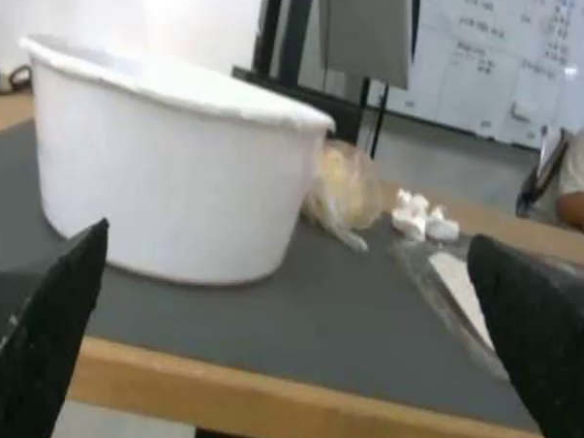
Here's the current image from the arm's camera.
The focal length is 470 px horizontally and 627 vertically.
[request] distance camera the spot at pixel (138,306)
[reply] About 25.8cm.
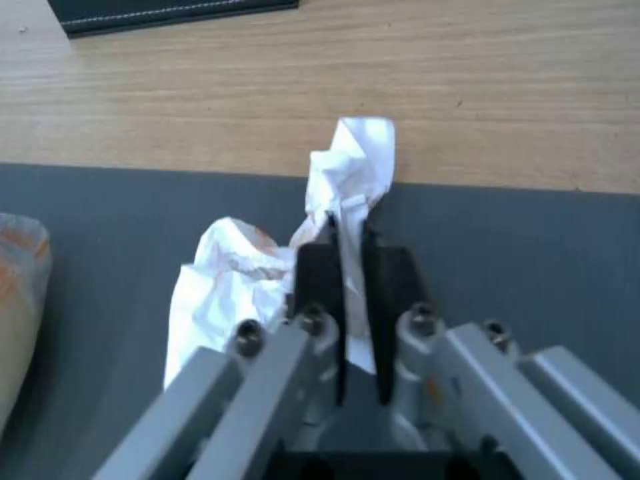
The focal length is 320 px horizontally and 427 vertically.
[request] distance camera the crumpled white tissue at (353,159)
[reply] About 13.9cm.
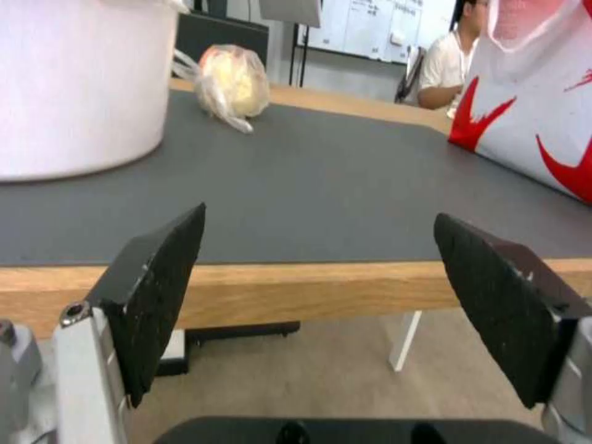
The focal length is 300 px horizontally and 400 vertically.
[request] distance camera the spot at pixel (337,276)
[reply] About 17.1cm.
